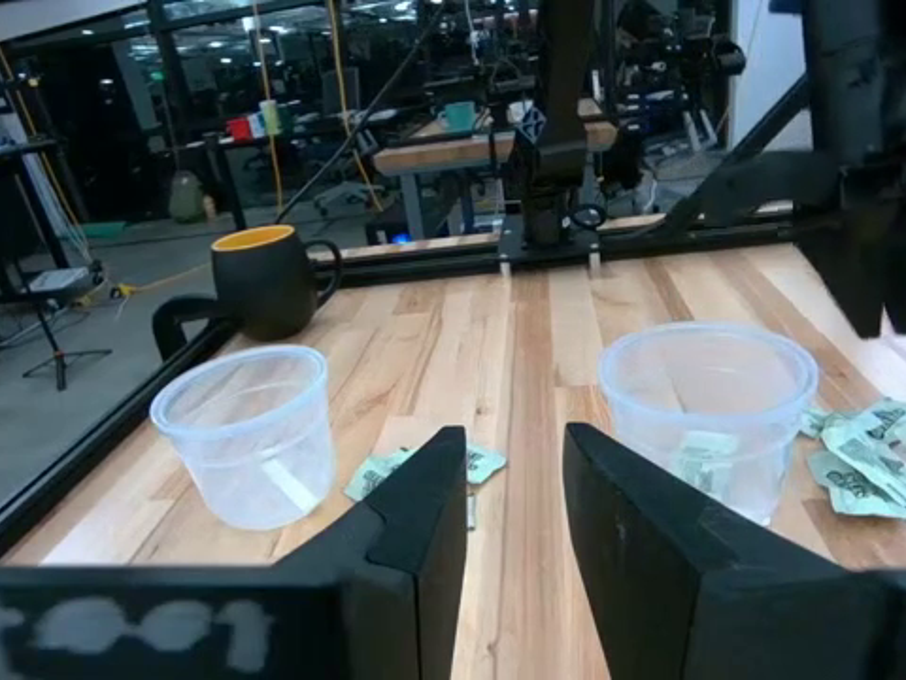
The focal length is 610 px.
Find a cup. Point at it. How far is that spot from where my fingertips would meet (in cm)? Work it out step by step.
Where the fingertips would meet: at (522, 454), depth ≈ 11.0 cm
Cup: at (710, 384), depth ≈ 32.7 cm
Ahead = object depth - fingertip depth = 32.7 - 11.0 = 21.7 cm
Right of the fingertips ≈ 12.2 cm
Down from the fingertips ≈ 0.1 cm
Total distance = sqrt(ahead^2 + right^2 + down^2) = sqrt(21.7^2 + 12.2^2 + 0.1^2) = 24.9 cm
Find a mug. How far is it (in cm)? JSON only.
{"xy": [265, 282], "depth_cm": 61.6}
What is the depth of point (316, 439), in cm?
37.1
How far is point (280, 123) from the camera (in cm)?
429.1
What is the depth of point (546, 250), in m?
0.739
